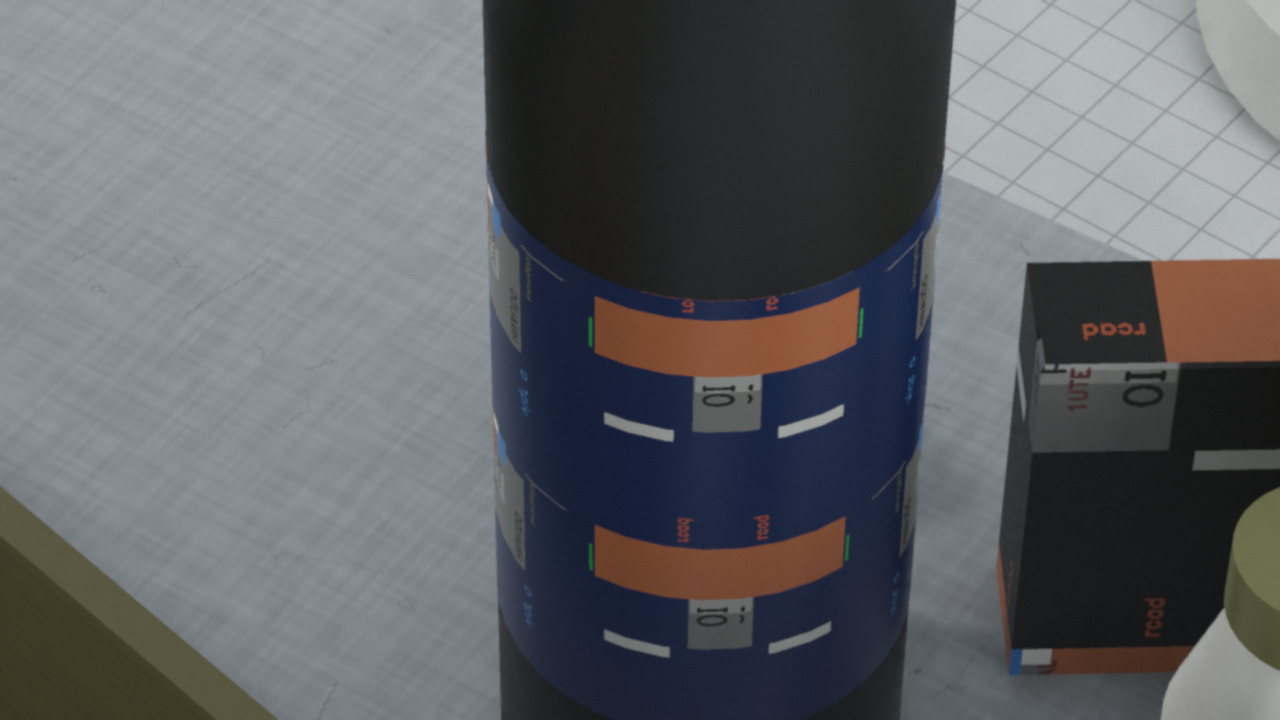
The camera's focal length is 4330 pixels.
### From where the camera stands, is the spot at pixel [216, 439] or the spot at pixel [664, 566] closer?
the spot at pixel [664, 566]

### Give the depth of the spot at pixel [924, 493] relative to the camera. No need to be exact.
86 centimeters

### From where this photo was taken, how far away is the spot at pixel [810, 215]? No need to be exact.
68 centimeters

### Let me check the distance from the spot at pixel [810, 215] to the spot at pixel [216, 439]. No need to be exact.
23 centimeters

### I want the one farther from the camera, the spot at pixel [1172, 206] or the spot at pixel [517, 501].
the spot at pixel [1172, 206]

